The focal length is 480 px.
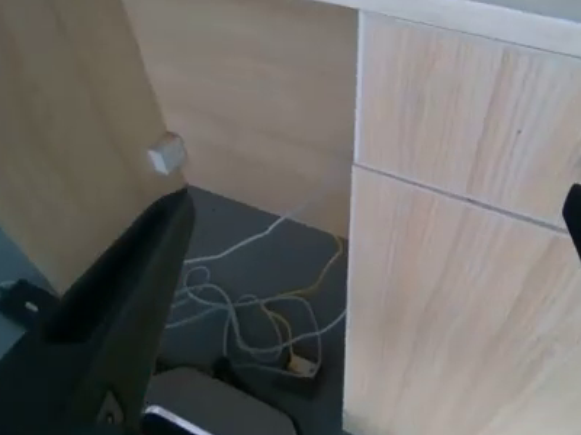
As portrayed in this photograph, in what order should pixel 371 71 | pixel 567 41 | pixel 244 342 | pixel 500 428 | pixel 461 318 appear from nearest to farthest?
pixel 567 41, pixel 371 71, pixel 461 318, pixel 500 428, pixel 244 342

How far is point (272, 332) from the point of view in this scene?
1.22 metres

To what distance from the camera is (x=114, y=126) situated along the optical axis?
4.017 feet

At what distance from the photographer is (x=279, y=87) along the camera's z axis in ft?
3.47

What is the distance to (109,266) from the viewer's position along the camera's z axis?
9.8cm

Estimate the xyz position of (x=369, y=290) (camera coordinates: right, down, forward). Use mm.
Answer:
(96, 88, 568)

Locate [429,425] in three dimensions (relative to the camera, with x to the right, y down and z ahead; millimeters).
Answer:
(239, 359, 792)

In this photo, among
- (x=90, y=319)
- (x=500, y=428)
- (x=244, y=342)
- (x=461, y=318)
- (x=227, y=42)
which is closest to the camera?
(x=90, y=319)

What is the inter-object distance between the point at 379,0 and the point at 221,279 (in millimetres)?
1096

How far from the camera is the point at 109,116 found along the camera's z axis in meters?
1.20

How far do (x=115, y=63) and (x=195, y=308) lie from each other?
63.2 centimetres

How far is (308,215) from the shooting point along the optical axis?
1351 mm

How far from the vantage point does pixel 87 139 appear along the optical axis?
1.17 meters

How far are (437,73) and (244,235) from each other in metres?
1.12

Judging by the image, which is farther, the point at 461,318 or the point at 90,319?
the point at 461,318

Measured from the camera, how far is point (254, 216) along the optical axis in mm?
1413

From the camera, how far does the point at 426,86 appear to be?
0.30 m

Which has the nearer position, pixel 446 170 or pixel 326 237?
pixel 446 170

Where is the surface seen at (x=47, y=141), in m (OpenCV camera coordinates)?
(-0.513, -0.163, 1.084)

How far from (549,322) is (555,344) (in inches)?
1.84

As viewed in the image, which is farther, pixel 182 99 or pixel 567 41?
pixel 182 99

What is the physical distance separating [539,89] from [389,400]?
25.78 inches

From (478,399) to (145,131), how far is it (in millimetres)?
1056
